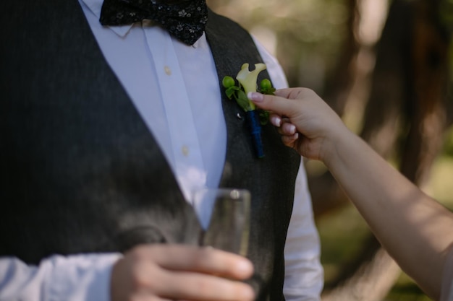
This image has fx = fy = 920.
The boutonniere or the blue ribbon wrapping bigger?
the boutonniere

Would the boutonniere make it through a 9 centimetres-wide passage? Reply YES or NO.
YES

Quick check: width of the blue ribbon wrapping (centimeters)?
1.1 centimetres

